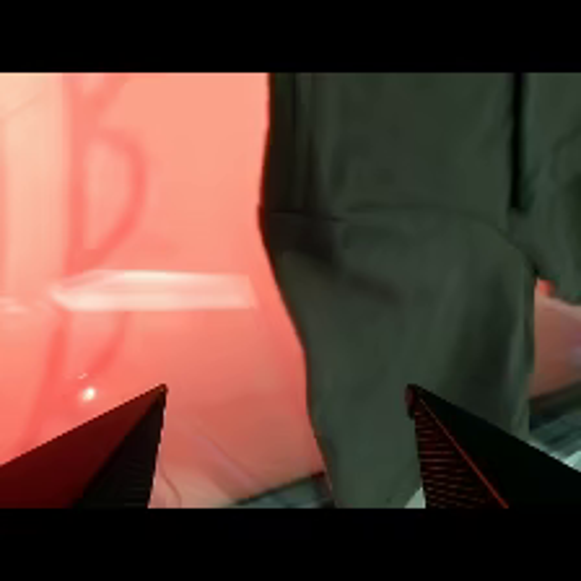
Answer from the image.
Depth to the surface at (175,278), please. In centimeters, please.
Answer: 21.3
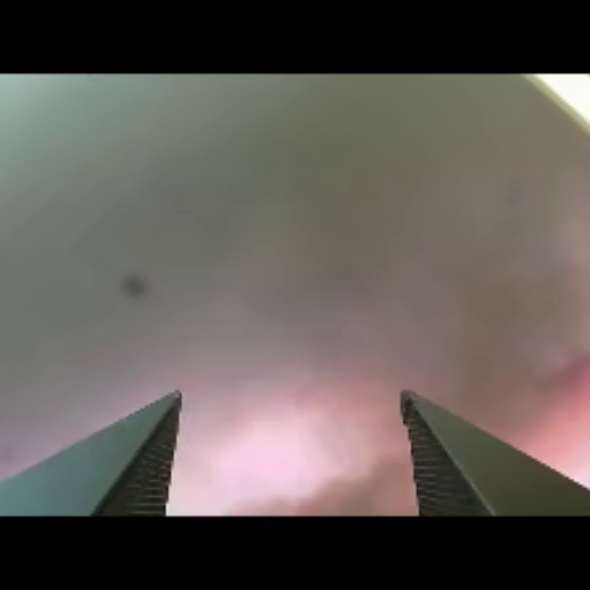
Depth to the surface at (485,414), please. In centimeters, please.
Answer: 44.3
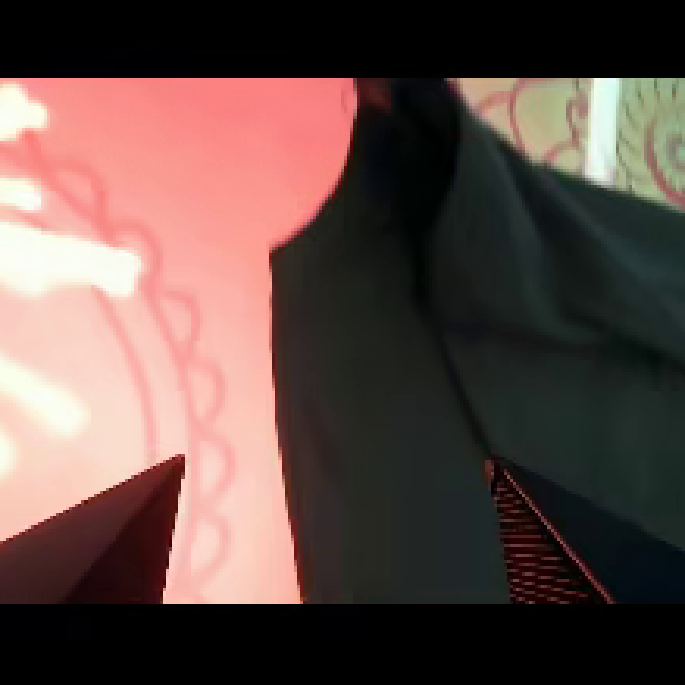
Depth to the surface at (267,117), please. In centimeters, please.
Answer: 40.6
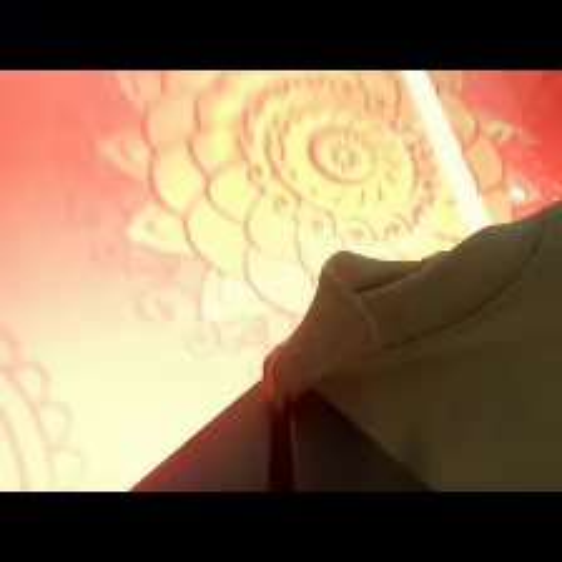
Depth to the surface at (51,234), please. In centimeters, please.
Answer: 53.8
